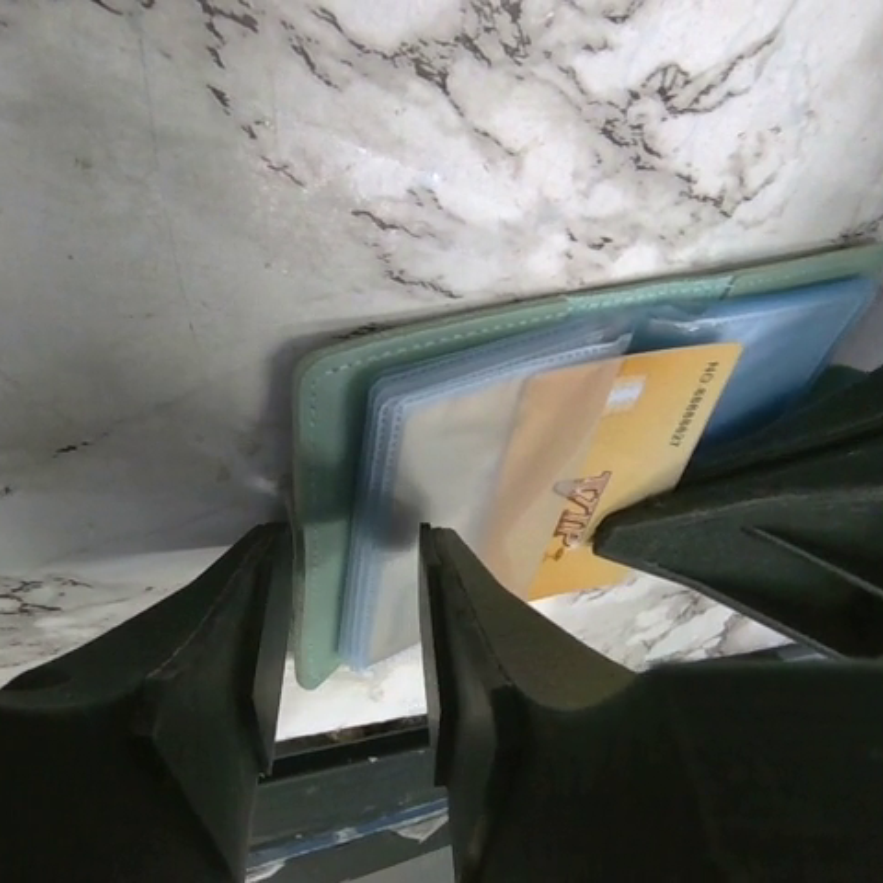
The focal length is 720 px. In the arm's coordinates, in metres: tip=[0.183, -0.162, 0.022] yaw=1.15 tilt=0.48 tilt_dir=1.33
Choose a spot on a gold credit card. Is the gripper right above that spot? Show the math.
Gold credit card: pixel (602, 470)
Spot straight below the gripper: (353, 540)
Offset right in the image ≈ 0.062 m
Offset up in the image ≈ -0.005 m (measured in the arm's xy plane; from this camera angle, the point appears above the landing spot)
Image right, in the arm's axes = (cos(yaw), sin(yaw)) = (cos(1.15), sin(1.15)) = (0.408, 0.913)
Image up, in the arm's axes = (-sin(yaw), cos(yaw)) = (-0.913, 0.408)
Move = offset right · image right + offset up · image up = 0.062 · (0.408, 0.913) + (-0.005) · (-0.913, 0.408) = (0.030, 0.055) m
Target = tip + move = (0.183, -0.162) + (0.030, 0.055) = (0.213, -0.107) m
Distance to move = √(0.030² + 0.055²) = 0.063 m
Lined up (within 0.02 m)? 0.063 ≥ 0.02, so no
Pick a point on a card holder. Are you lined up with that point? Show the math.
Card holder: pixel (324, 414)
Spot straight below the gripper: (353, 540)
Offset right in the image ≈ -0.002 m
Offset up in the image ≈ 0.031 m
Image right, in the arm's axes = (cos(yaw), sin(yaw)) = (cos(1.15), sin(1.15)) = (0.408, 0.913)
Image up, in the arm's axes = (-sin(yaw), cos(yaw)) = (-0.913, 0.408)
Move = offset right · image right + offset up · image up = -0.002 · (0.408, 0.913) + 0.031 · (-0.913, 0.408) = (-0.029, 0.011) m
Target = tip + move = (0.183, -0.162) + (-0.029, 0.011) = (0.154, -0.151) m
Distance to move = √((-0.029)² + 0.011²) = 0.031 m
Lined up (within 0.02 m)? 0.031 ≥ 0.02, so no
